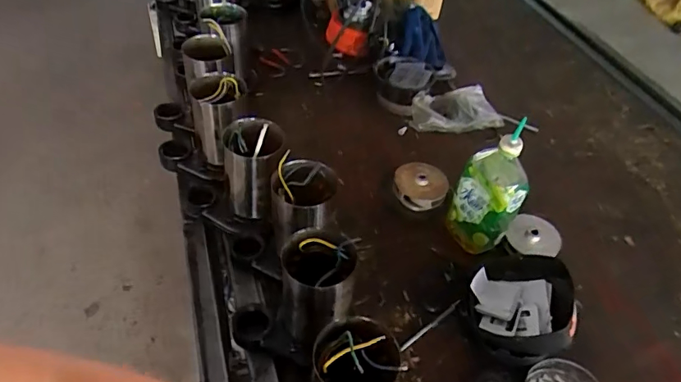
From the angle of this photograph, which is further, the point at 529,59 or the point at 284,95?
the point at 529,59

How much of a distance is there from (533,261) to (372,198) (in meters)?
0.313

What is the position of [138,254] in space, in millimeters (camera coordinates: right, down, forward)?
(-690, 217, 1672)

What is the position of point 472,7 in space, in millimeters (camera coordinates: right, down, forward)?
(372, -518, 1384)

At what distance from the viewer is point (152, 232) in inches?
66.85

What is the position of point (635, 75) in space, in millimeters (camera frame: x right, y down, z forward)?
(754, -295, 1253)

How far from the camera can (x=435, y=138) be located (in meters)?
1.049

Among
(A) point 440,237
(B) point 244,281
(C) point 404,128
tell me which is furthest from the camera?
(C) point 404,128

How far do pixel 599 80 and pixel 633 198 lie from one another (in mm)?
404

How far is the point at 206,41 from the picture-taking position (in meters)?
0.925

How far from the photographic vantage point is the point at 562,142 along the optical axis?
106.1cm

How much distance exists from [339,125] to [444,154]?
9.42 inches

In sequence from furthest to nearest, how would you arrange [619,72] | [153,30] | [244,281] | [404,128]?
[153,30] → [619,72] → [404,128] → [244,281]

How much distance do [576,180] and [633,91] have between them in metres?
0.420

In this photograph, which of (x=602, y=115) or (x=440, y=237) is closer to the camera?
(x=440, y=237)

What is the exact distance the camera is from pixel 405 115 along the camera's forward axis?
1.061 meters

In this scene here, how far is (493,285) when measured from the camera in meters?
0.748

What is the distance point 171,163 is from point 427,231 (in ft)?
1.536

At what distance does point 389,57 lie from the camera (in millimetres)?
1129

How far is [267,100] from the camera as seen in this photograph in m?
1.101

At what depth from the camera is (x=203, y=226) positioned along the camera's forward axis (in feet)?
2.628

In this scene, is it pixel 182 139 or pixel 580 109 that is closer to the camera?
pixel 182 139

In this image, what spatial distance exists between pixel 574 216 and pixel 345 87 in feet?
1.835
